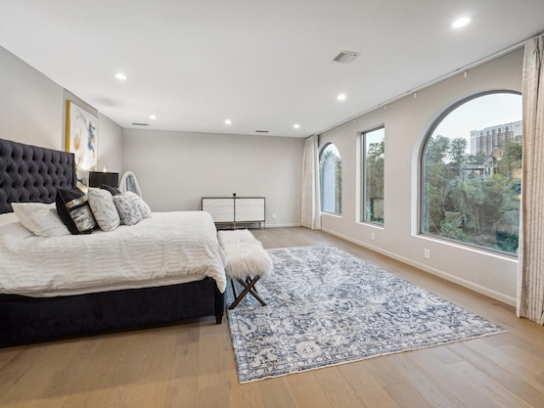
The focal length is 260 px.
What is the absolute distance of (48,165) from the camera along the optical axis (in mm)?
2726

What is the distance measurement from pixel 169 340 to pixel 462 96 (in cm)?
388

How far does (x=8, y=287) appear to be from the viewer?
163cm

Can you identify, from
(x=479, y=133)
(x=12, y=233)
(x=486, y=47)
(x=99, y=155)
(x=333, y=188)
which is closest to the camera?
(x=12, y=233)

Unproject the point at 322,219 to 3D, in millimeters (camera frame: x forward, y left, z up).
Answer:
(6329, -1206, -383)

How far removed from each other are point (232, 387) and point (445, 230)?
3.27 meters

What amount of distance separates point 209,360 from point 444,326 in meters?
1.85

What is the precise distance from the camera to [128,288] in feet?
6.17

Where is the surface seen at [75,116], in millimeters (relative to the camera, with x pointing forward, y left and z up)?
(3479, 2769, 1225)

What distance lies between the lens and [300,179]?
7021mm

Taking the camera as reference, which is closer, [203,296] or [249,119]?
[203,296]

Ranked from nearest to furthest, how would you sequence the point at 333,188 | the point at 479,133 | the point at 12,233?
the point at 12,233 → the point at 479,133 → the point at 333,188

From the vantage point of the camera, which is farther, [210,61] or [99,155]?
[99,155]

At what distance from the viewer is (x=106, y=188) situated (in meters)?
3.31

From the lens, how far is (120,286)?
1862mm

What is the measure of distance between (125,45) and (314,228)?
5.18 metres

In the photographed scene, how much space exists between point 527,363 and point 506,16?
2.47 metres

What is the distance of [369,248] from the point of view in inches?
182

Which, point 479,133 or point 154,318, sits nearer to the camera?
point 154,318

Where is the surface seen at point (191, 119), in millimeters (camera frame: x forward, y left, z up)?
(4961, 1595, 1647)

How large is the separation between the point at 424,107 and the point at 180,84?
3194 mm

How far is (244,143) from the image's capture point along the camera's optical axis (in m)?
6.52

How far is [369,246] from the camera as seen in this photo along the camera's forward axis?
15.2 ft
